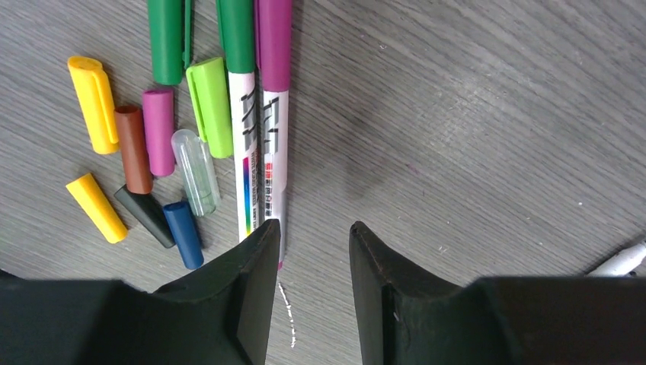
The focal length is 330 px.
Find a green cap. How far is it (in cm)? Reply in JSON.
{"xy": [205, 74], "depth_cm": 12.5}
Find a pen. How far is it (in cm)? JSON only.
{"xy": [267, 19], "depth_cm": 11.2}
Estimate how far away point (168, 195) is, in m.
0.173
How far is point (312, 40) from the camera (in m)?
0.124
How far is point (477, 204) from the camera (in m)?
0.152
